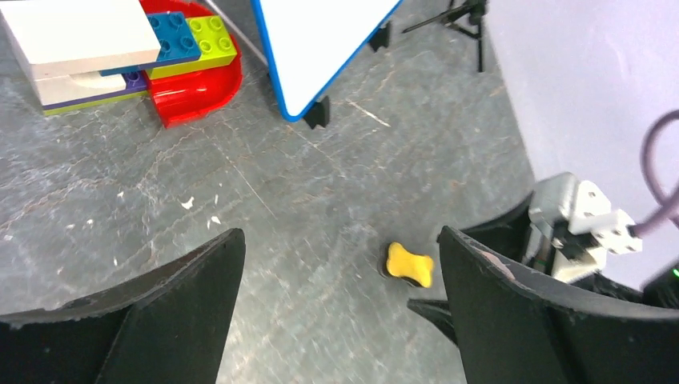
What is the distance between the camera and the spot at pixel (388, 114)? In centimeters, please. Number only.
43.5
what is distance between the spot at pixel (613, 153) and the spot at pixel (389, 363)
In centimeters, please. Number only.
52.4
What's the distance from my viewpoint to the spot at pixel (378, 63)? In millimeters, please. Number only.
438
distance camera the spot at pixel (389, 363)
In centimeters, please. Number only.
37.1
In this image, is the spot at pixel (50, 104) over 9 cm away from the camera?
Yes.
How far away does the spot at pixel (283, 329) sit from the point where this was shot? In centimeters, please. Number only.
30.5
